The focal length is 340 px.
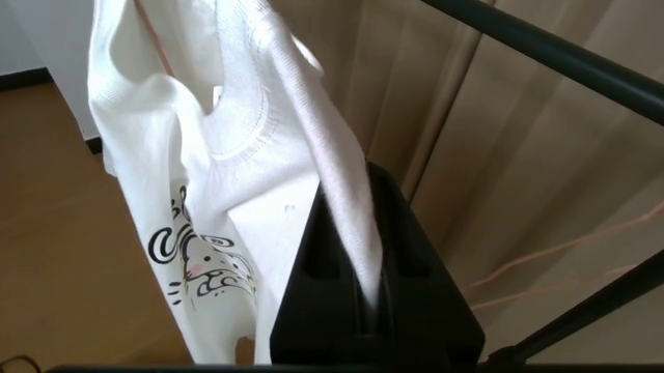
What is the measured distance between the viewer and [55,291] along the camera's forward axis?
116.7cm

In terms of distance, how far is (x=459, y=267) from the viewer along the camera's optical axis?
3.605 ft

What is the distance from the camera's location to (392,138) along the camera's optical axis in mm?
1011

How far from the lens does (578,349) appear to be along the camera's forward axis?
0.88 metres

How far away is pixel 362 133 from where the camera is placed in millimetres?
1108

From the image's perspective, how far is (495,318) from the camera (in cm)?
109.4

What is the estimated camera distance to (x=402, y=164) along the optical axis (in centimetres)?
104.1

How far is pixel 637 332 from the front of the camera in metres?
0.70

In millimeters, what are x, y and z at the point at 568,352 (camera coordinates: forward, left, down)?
(909, -657, 463)

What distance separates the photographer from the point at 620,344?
29.53 inches
